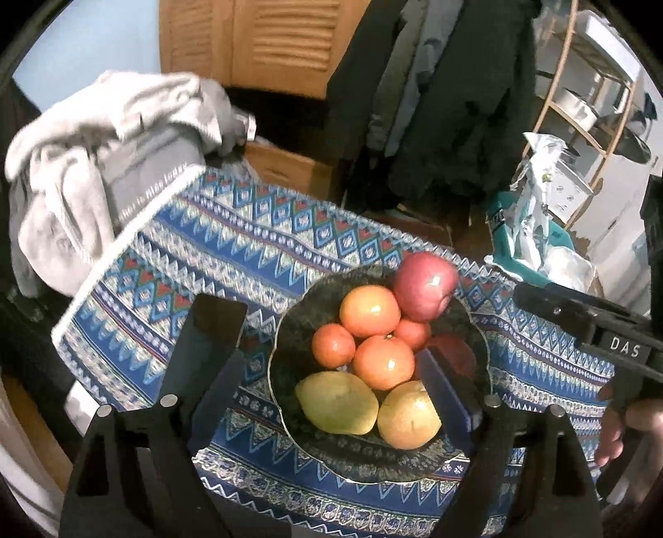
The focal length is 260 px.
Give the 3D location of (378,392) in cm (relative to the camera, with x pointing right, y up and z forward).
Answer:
(4.8, -11.2, 23.1)

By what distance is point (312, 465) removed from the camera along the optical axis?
0.202 metres

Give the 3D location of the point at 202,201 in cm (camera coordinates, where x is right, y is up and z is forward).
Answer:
(-19.8, 12.0, 34.5)

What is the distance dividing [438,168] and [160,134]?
0.546m

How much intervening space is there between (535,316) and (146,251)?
631 mm

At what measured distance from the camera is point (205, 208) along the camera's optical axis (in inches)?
13.49

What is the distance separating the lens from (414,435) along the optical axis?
0.608ft

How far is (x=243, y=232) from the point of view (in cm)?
34.8

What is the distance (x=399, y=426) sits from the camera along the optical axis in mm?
190

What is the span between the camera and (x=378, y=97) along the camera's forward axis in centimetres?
42.1

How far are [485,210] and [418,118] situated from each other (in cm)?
31.3

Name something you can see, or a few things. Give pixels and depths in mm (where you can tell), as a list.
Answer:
- dark scalloped bowl [286,351]: 245 mm
- louvered wooden door [265,37]

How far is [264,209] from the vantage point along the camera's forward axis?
1.199 feet

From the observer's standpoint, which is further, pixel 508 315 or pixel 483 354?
pixel 508 315

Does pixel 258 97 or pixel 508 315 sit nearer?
pixel 508 315

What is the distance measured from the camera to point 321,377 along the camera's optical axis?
0.225 m

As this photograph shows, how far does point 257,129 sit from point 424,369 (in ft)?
3.044

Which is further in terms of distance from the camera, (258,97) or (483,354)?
(258,97)
